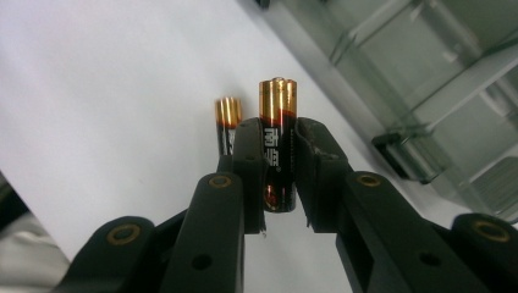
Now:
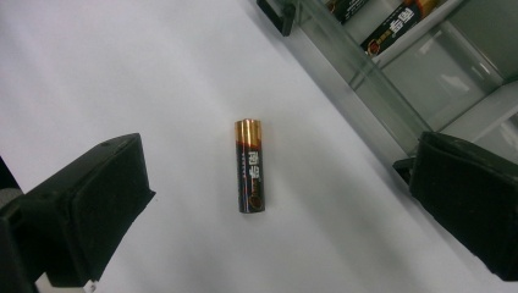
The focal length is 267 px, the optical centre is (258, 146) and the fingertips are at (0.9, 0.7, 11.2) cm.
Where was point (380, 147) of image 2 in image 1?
[360, 123]
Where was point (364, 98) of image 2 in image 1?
[344, 73]
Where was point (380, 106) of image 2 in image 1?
[360, 82]
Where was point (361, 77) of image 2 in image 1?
[339, 53]
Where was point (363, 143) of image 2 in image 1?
[343, 119]
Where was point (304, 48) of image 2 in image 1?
[284, 20]
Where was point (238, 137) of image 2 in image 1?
[218, 116]
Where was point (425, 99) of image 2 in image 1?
[407, 74]
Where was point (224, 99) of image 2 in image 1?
[202, 76]
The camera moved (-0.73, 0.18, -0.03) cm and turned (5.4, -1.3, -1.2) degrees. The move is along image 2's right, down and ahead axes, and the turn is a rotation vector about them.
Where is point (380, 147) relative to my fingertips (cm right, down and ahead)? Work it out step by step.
Same point in image 1: (360, 123)
Lens distortion: small
With the camera's turn undone = (360, 123) rotated by (-5.4, 1.3, 1.2) degrees = (367, 150)
Disparity in x = 367 - 380 = -13 px
Pixels from centre = 367 - 258 = 109 px
Depth = (focal length * move right - pixels from centre * move ahead) / disparity = (267 * (-0.73) - 109 * (-0.03)) / (-13) = (-194.91 - (-3.27)) / (-13) = -191.64 / (-13) = 14.7 cm
Right of the camera = (x - centre x) * depth / focal length = (380 - 258) * 14.7 / 267 = 6.7 cm
Down from the camera = (y - centre y) * depth / focal length = (147 - 146) * 14.7 / 267 = 0.1 cm
Offset = (right, down, depth) - fingertips = (6.7, 0.1, 14.7) - (0.9, 0.7, 11.2) = (5.8, -0.6, 3.5) cm
Would closing now pinch that exact spot? no
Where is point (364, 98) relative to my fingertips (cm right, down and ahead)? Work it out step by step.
Same point in image 1: (344, 73)
Lens distortion: small
With the camera's turn undone = (344, 73) rotated by (-5.4, 1.3, 1.2) degrees = (350, 101)
Disparity in x = 350 - 364 = -14 px
Pixels from centre = 350 - 258 = 92 px
Depth = (focal length * move right - pixels from centre * move ahead) / disparity = (267 * (-0.73) - 92 * (-0.03)) / (-14) = (-194.91 - (-2.76)) / (-14) = -192.15 / (-14) = 13.7 cm
Right of the camera = (x - centre x) * depth / focal length = (364 - 258) * 13.7 / 267 = 5.4 cm
Down from the camera = (y - centre y) * depth / focal length = (98 - 146) * 13.7 / 267 = -2.5 cm
Offset = (right, down, depth) - fingertips = (5.4, -2.5, 13.7) - (0.9, 0.7, 11.2) = (4.5, -3.2, 2.5) cm
Would closing now pinch that exact spot? no
